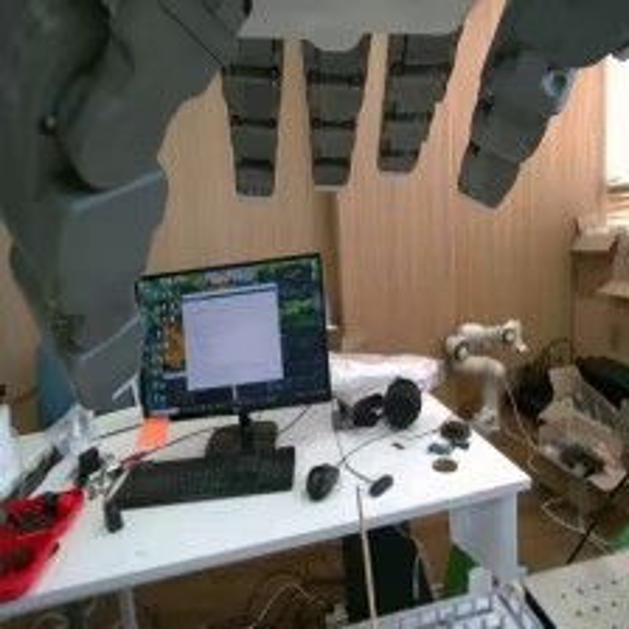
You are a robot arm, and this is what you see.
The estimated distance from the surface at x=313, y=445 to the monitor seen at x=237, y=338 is 0.31 metres.
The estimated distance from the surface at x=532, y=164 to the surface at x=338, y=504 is 2.89 metres.
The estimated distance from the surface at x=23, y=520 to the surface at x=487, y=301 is 2.88 metres.
